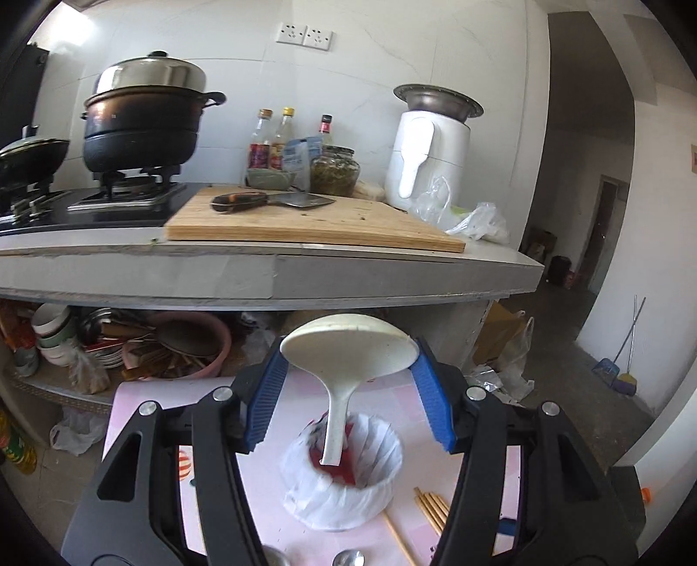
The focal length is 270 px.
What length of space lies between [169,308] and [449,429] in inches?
13.03

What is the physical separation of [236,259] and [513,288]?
534 millimetres

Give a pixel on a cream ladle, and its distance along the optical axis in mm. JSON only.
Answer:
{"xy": [349, 344], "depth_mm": 106}

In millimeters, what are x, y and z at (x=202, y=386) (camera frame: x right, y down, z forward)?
(-270, 202, 406)

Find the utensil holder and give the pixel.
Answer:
(344, 479)

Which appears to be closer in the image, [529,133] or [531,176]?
[529,133]

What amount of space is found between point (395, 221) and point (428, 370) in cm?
39.3

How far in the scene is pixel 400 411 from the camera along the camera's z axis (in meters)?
0.467

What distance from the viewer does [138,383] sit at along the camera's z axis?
35.1cm

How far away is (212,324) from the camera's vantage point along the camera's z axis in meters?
0.620

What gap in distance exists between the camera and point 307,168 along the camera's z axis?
0.639 m

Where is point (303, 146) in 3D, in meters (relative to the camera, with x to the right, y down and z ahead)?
(-0.124, -0.350, 0.650)

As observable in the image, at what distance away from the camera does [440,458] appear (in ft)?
1.206

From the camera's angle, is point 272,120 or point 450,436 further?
point 272,120

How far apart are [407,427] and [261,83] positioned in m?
0.961

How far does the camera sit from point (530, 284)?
528mm

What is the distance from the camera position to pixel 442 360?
0.607 meters

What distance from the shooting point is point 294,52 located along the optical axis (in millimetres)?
603

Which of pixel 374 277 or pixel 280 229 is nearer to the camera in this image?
pixel 280 229
